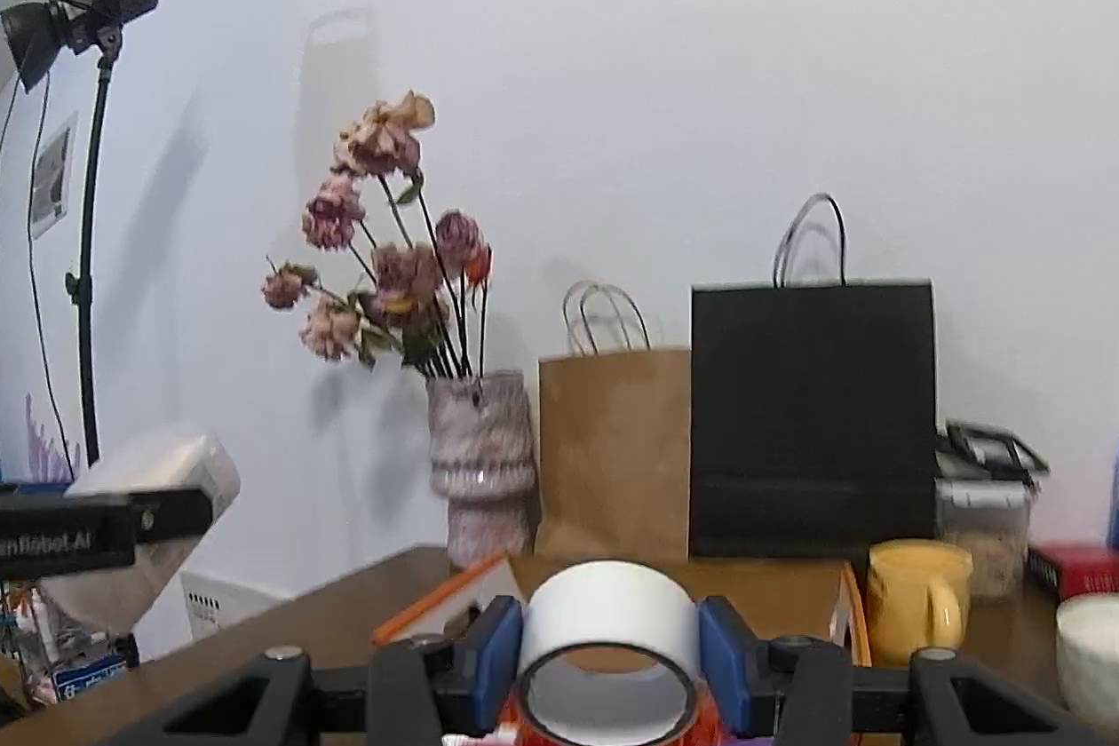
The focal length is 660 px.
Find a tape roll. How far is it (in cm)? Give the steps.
Position in the image: (607, 601)
Edges: (520, 657), (698, 657)
Apparent size = 698 − 520 = 178 px
Real size ≈ 3.5 cm
Depth = focal length × real size ÷ apparent size = 660 × 3.5 ÷ 178 = 13.0 cm
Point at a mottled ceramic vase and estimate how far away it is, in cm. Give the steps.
Position in the image: (483, 449)
Edges: (431, 473), (533, 465)
Apparent size = √((533 − 431)² + (473 − 465)²) = 102 px
Real size ≈ 12.8 cm
Depth = focal length × real size ÷ apparent size = 660 × 12.8 ÷ 102 = 82.8 cm
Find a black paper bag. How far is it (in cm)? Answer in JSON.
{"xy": [813, 385], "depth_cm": 63.2}
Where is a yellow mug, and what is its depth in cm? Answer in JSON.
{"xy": [917, 593], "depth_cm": 49.2}
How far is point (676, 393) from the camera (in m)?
0.73
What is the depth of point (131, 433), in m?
1.29
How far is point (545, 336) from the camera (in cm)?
85.2
